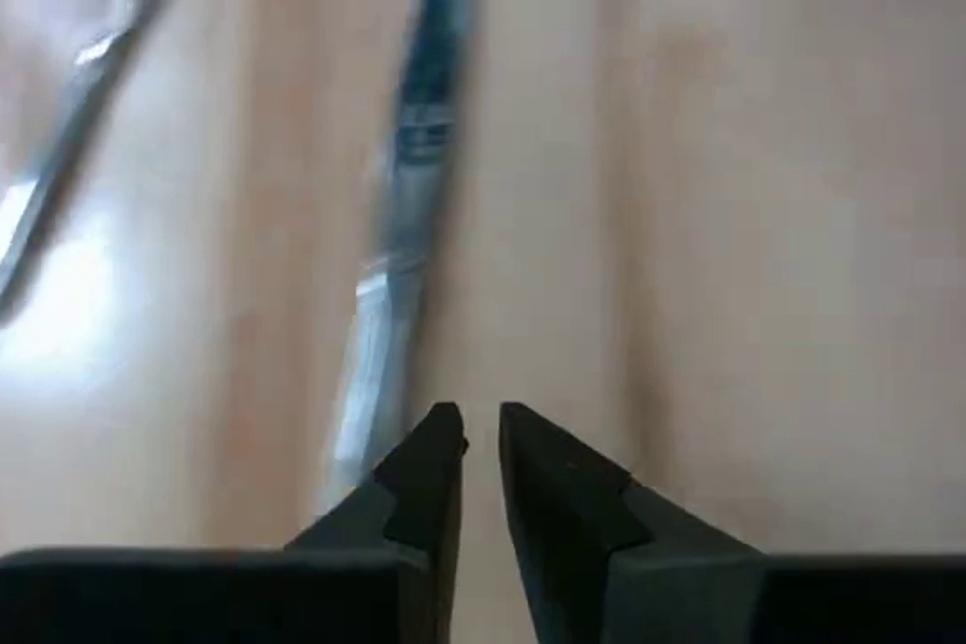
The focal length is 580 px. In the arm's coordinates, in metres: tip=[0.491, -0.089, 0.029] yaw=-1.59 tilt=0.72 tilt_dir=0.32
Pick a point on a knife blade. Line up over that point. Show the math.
Knife blade: pixel (390, 285)
Going straight down, the gripper lands at: (511, 447)
Error right in the picture ≈ -0.030 m
Error up in the picture ≈ 0.043 m
Picture right, in the arm's axes = (cos(yaw), sin(yaw)) = (cos(-1.59), sin(-1.59)) = (-0.019, -1.000)
Picture up, in the arm's axes = (-sin(yaw), cos(yaw)) = (1.000, -0.019)
Move = error right × picture right + error up × picture up = -0.030 × (-0.019, -1.000) + 0.043 × (1.000, -0.019) = (0.044, 0.029) m
Target = tip + move = (0.491, -0.089) + (0.044, 0.029) = (0.535, -0.060) m
Distance to move = √(0.044² + 0.029²) = 0.053 m
Lined up before the move (within 0.02 m)? 0.053 ≥ 0.02, so no
